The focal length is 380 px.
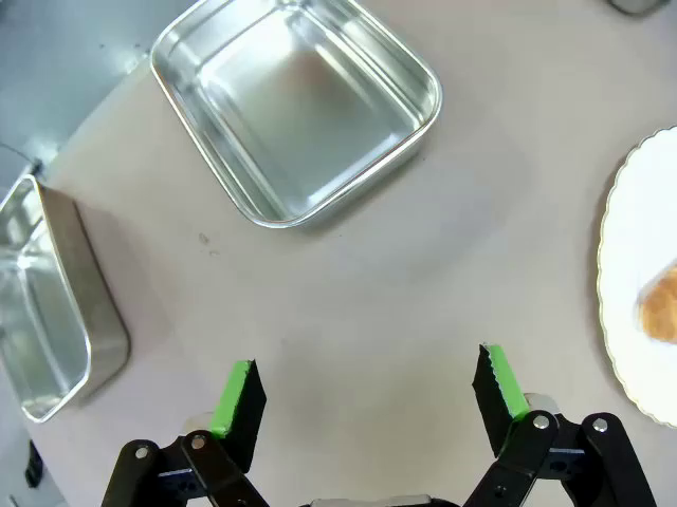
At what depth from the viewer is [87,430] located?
266 millimetres

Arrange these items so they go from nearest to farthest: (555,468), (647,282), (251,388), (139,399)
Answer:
(555,468), (251,388), (647,282), (139,399)

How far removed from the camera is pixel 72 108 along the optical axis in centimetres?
134.7

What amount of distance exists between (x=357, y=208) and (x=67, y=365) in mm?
286

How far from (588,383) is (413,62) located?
22.9 centimetres

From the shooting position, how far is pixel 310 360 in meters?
0.239

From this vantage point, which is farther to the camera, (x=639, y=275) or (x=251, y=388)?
(x=639, y=275)

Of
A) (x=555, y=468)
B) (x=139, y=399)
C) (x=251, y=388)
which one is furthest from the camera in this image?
(x=139, y=399)

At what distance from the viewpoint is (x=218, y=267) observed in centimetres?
25.4

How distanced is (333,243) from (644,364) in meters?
0.229

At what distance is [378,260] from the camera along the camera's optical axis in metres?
0.237

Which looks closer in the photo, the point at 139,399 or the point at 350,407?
the point at 350,407

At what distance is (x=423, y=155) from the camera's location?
23.8 cm

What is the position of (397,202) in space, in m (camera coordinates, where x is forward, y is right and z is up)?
(0.238, 0.037, 0.036)

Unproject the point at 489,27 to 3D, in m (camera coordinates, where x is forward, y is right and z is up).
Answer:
(0.237, 0.113, 0.174)

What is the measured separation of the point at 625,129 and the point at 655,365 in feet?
0.558

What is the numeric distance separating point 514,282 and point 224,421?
0.620 feet

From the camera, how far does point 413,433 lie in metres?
0.224

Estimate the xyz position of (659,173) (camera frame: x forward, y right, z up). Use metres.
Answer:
(0.198, 0.227, 0.060)

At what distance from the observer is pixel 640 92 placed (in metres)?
0.212

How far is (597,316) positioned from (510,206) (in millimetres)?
94

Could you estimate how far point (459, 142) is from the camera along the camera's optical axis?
0.235 m

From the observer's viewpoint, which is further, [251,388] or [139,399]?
[139,399]
